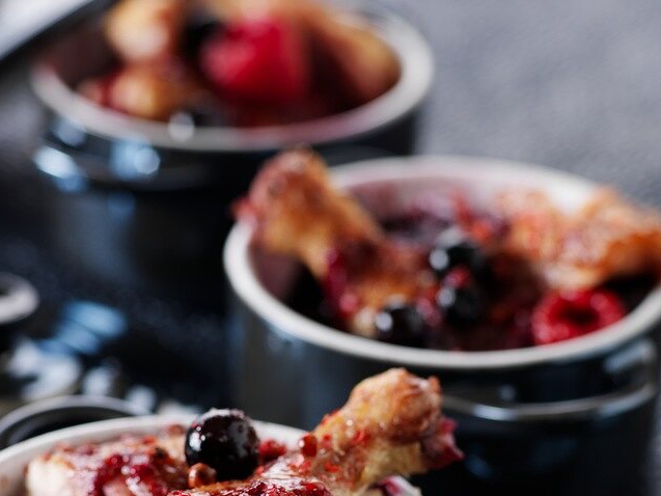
will need to grip the blueberry at (223, 444), how wide is it
(in cm) Tell me briefly.
The width across the blueberry at (223, 444) works out to 1.5 cm.
Looking at this photo, what's the depth of the blueberry at (223, 444) in cm? Tell me briefly.
The distance between the lens and the blueberry at (223, 444) is 46.5 cm.
